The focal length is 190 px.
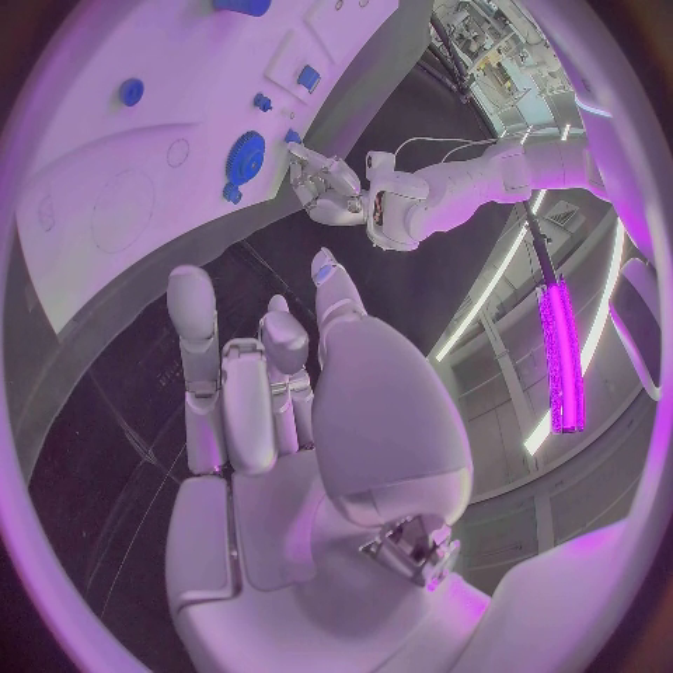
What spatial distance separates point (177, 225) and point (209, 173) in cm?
6.0

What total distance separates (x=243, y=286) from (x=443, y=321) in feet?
4.13

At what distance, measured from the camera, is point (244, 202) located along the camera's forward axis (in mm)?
271

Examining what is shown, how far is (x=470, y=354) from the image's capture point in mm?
2373

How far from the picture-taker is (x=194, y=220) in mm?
185

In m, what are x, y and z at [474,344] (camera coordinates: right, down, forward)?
(2.109, 0.094, 2.302)

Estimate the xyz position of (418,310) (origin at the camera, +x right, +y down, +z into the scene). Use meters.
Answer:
(0.576, -0.134, 1.157)

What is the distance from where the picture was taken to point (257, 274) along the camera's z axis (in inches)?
30.52

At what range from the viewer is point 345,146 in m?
0.50

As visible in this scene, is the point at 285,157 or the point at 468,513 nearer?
the point at 285,157

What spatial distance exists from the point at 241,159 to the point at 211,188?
0.05 metres

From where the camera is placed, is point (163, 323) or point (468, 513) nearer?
point (163, 323)

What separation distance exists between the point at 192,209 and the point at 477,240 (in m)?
1.52

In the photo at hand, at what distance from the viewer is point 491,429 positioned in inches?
78.24

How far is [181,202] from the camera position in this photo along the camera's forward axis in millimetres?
146

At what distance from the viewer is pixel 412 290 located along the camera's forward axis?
1106mm

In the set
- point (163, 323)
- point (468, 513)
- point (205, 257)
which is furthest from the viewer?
point (468, 513)

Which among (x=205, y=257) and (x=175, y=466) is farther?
(x=175, y=466)

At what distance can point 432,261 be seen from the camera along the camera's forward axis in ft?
3.44

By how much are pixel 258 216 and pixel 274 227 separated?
0.51 metres

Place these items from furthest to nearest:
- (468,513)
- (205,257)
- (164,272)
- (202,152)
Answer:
(468,513), (205,257), (164,272), (202,152)

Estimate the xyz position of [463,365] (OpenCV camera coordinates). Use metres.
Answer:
(2.089, 0.366, 2.537)

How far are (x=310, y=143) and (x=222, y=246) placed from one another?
24.6cm
